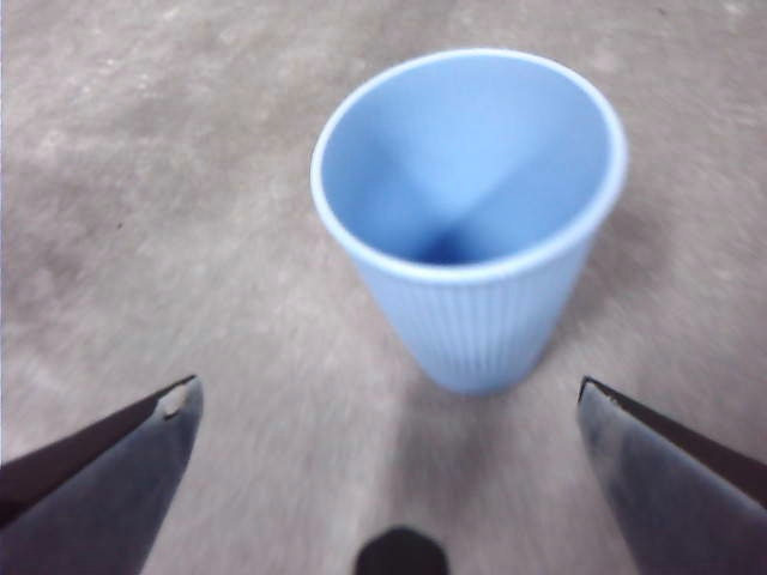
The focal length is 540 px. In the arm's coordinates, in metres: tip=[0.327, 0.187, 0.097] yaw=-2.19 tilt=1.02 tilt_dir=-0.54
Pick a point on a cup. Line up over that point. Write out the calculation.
Cup: pixel (473, 216)
Where the gripper would land: (418, 489)
Gap right in the picture: about 0.028 m
Gap up in the picture: about 0.089 m
Picture right, in the arm's axes = (cos(yaw), sin(yaw)) = (cos(-2.19), sin(-2.19)) = (-0.580, -0.814)
Picture up, in the arm's axes = (-sin(yaw), cos(yaw)) = (0.814, -0.580)
Move = gap right * picture right + gap up * picture up = 0.028 * (-0.580, -0.814) + 0.089 * (0.814, -0.580) = (0.056, -0.074) m
Goal = tip + move = (0.327, 0.187) + (0.056, -0.074) = (0.383, 0.113) m
Distance to move = sqrt(0.056^2 + (-0.074)^2) = 0.093 m
Lined up already (within 0.02 m)? 0.093 >= 0.02, so no
